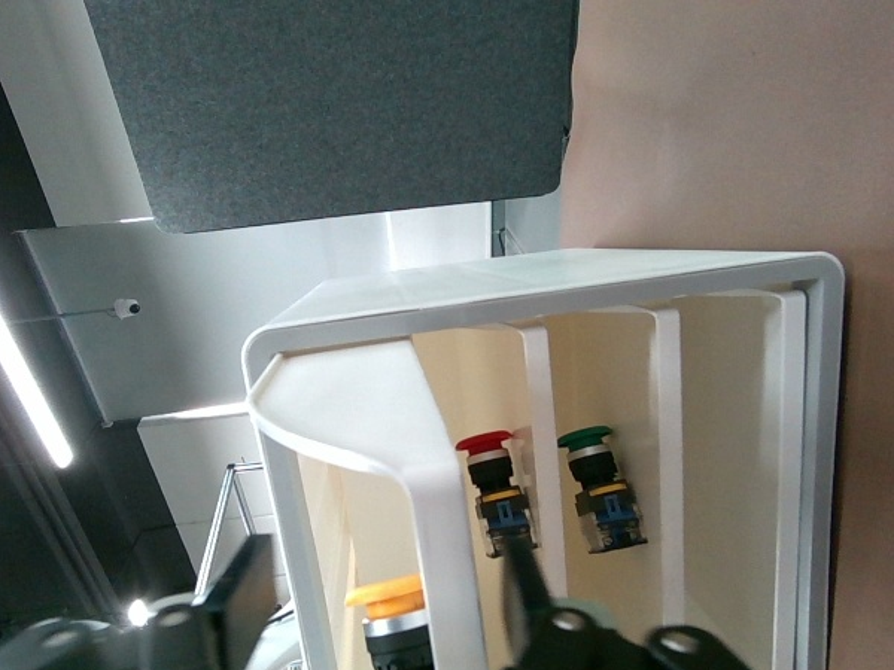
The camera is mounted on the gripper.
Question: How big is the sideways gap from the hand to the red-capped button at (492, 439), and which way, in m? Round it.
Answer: Close to 0.06 m right.

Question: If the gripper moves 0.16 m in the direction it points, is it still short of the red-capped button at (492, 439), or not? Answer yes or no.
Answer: Yes

